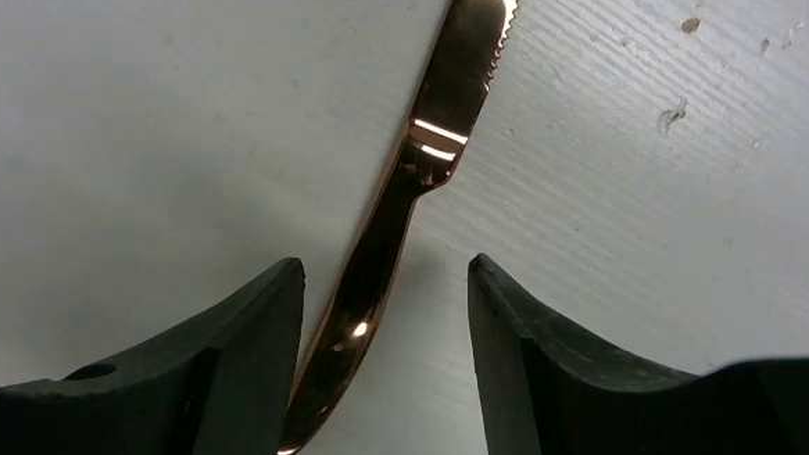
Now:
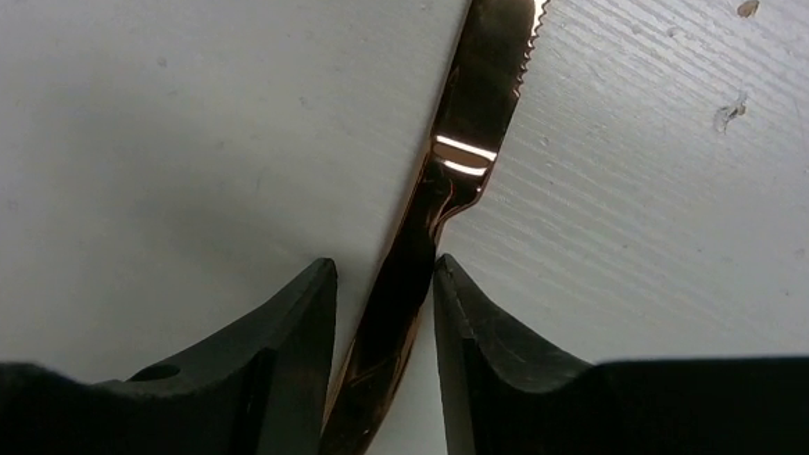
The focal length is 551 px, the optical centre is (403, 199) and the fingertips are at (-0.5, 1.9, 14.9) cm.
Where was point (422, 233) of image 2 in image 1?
[398, 209]
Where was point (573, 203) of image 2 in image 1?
[533, 188]
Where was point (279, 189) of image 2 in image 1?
[269, 162]
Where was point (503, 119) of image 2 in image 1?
[473, 110]
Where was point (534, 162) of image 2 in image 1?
[500, 150]
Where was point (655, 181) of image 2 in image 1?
[605, 172]
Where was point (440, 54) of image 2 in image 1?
[421, 49]
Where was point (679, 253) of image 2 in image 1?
[623, 238]
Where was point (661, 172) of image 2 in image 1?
[610, 165]
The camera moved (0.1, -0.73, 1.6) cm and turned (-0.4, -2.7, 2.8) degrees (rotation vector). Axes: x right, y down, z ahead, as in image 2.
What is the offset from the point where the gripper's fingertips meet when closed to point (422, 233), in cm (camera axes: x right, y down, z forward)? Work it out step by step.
In image 1: (398, 209)
Lens distortion: small
With the camera's turn undone = (398, 209) rotated by (0.4, 2.7, -2.8) degrees = (424, 205)
Parallax in y = 205 - 233 = -28 px
Pixels from centre = 205 - 199 = 6 px
Depth = (focal length * move down - pixels from centre * move ahead) / parallax = (551 * (-0.73) - 6 * 1.6) / (-28) = (-402.23 - 9.6) / (-28) = -411.83 / (-28) = 14.7 cm
Right of the camera = (x - centre x) * depth / focal length = (422 - 403) * 14.7 / 551 = 0.5 cm
Down from the camera = (y - centre y) * depth / focal length = (233 - 199) * 14.7 / 551 = 0.9 cm
Offset = (right, down, depth) - fingertips = (0.5, 0.9, 14.7) - (-0.5, 1.9, 14.9) = (1.0, -1.0, -0.2) cm
Between the fingers? maybe
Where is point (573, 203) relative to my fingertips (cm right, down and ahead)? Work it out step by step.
In image 1: (533, 188)
Lens distortion: small
With the camera's turn undone = (533, 188) rotated by (0.4, 2.7, -2.8) degrees = (560, 177)
Parallax in y = 177 - 203 = -26 px
Pixels from centre = 177 - 199 = -22 px
Depth = (focal length * move down - pixels from centre * move ahead) / parallax = (551 * (-0.73) - (-22) * 1.6) / (-26) = (-402.23 - (-35.2)) / (-26) = -367.03 / (-26) = 14.1 cm
Right of the camera = (x - centre x) * depth / focal length = (573 - 403) * 14.1 / 551 = 4.4 cm
Down from the camera = (y - centre y) * depth / focal length = (203 - 199) * 14.1 / 551 = 0.1 cm
Offset = (right, down, depth) - fingertips = (4.4, 0.1, 14.1) - (-0.5, 1.9, 14.9) = (4.9, -1.8, -0.8) cm
Between the fingers? maybe
